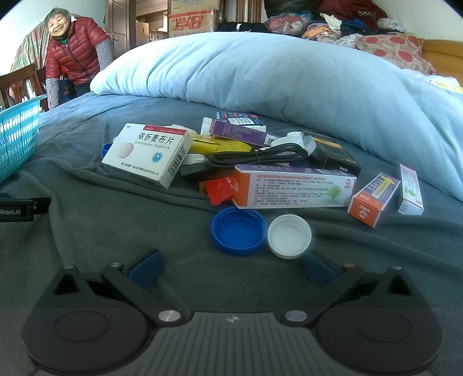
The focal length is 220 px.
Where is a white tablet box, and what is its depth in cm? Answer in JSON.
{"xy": [148, 154], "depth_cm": 19.9}
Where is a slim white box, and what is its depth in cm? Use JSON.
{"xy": [411, 189], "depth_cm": 18.6}
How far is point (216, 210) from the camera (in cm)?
17.4
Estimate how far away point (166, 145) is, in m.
0.197
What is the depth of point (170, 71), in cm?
46.6
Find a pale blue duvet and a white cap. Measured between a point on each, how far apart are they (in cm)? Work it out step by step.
Pale blue duvet: at (289, 81), depth: about 31.8 cm
White cap: at (289, 236), depth: about 14.3 cm
Difference across the image: about 24.0 cm
Depth difference = 31.8 - 14.3 = 17.5 cm
Total distance = sqrt(difference across the image^2 + depth difference^2) = sqrt(24.0^2 + 17.5^2) = 29.7 cm
